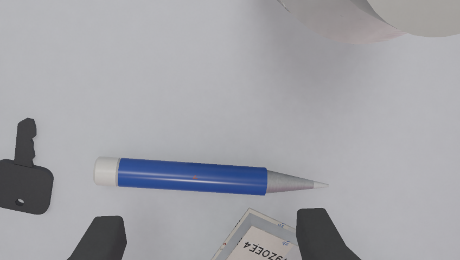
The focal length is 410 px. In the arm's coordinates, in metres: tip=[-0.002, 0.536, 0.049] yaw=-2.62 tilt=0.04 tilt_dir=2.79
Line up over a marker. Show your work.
Marker: at (195, 177)
Spot straight below the gripper: (210, 152)
Offset right in the picture ≈ -0.007 m
Offset up in the picture ≈ -0.005 m
Picture right, in the arm's axes = (cos(yaw), sin(yaw)) = (cos(-2.62), sin(-2.62)) = (-0.867, -0.498)
Picture up, in the arm's axes = (-sin(yaw), cos(yaw)) = (0.498, -0.867)
Move = offset right × picture right + offset up × picture up = -0.007 × (-0.867, -0.498) + (-0.005) × (0.498, -0.867) = (0.004, 0.008) m
New position = tip + move = (-0.002, 0.536) + (0.004, 0.008) = (0.002, 0.544) m
Length of the move = √(0.004² + 0.008²) = 0.009 m
Lined up before the move (within 0.02 m)? 0.009 < 0.02, so yes
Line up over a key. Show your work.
Key: at (25, 175)
Spot straight below the gripper: (210, 152)
Offset right in the picture ≈ -0.084 m
Offset up in the picture ≈ -0.006 m
Picture right, in the arm's axes = (cos(yaw), sin(yaw)) = (cos(-2.62), sin(-2.62)) = (-0.867, -0.498)
Picture up, in the arm's axes = (-sin(yaw), cos(yaw)) = (0.498, -0.867)
Move = offset right × picture right + offset up × picture up = -0.084 × (-0.867, -0.498) + (-0.006) × (0.498, -0.867) = (0.070, 0.047) m
New position = tip + move = (-0.002, 0.536) + (0.070, 0.047) = (0.068, 0.583) m
Length of the move = √(0.070² + 0.047²) = 0.084 m
Lined up before the move (within 0.02 m)? 0.084 ≥ 0.02, so no
